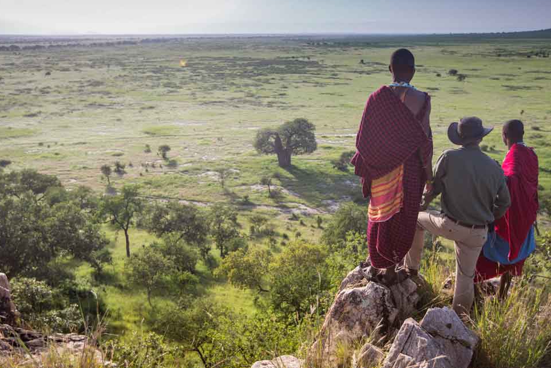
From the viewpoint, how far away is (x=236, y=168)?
222ft

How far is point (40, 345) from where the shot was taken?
27.2 ft

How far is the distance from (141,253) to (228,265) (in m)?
7.32

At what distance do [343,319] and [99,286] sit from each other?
2950cm

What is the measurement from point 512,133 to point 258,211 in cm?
4547

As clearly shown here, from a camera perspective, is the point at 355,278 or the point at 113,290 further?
the point at 113,290

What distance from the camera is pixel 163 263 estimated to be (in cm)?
3051

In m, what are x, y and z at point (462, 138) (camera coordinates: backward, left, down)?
(-5.26, -2.57, -0.62)

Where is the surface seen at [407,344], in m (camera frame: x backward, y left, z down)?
(-3.93, -1.39, 1.68)

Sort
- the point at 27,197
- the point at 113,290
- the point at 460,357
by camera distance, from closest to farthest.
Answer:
the point at 460,357 < the point at 113,290 < the point at 27,197

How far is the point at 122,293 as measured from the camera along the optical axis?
98.6 feet

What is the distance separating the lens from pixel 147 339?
1366 cm

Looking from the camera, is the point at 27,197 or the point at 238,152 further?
the point at 238,152

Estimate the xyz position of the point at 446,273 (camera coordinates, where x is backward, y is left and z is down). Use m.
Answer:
(-6.42, -2.91, 1.53)

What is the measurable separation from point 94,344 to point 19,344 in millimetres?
6080

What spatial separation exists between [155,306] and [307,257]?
11665 millimetres

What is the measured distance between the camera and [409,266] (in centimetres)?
588

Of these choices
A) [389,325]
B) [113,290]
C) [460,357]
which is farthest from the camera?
[113,290]

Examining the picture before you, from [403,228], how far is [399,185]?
2.06ft

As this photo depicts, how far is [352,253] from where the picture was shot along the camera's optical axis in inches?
465

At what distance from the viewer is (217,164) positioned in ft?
225

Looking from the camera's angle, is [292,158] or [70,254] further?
[292,158]

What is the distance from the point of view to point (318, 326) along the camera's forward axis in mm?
4573
